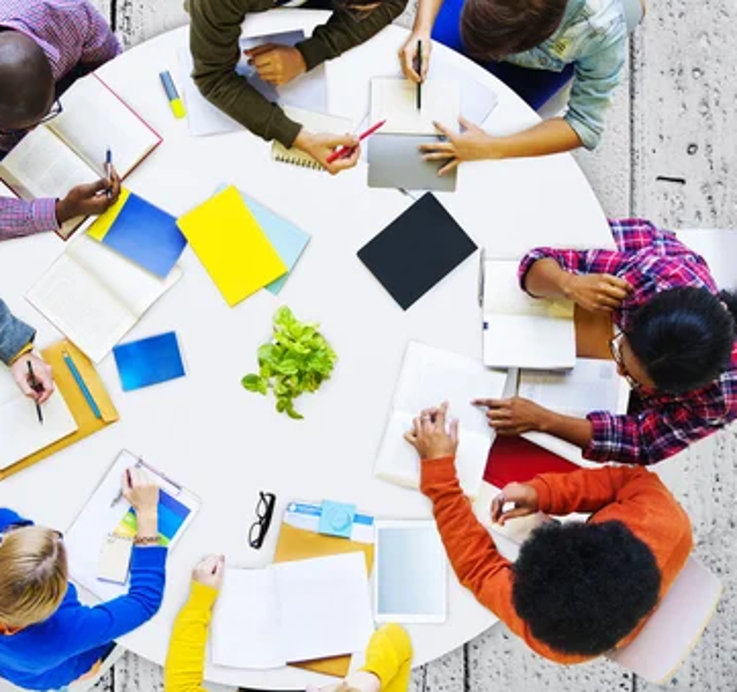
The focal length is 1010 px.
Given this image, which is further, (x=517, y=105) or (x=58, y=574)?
(x=517, y=105)

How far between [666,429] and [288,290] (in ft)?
2.68

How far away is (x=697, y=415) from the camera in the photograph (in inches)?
82.5

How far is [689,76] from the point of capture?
2.83 metres

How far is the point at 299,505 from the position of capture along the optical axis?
2.00 m

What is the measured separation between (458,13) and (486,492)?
107cm

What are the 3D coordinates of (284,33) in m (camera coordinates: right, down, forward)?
(-0.17, -0.63, 2.04)

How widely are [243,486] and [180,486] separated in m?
0.13

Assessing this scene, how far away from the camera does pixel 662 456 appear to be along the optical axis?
2111 mm

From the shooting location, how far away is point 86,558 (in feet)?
6.50

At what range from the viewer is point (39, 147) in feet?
6.60

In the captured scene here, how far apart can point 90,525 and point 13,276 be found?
53 cm

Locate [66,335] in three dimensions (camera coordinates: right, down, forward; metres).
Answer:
(-0.61, -0.02, 1.99)

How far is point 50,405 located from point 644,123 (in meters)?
1.77

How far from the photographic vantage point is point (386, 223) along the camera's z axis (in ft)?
6.75

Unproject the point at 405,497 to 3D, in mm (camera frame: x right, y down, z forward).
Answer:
(72, 304, 2030)

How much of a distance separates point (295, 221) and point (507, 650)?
4.56 feet

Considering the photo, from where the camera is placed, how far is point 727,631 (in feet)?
9.23

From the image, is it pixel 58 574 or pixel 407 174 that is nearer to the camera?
pixel 58 574

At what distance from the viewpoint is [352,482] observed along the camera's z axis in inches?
79.6
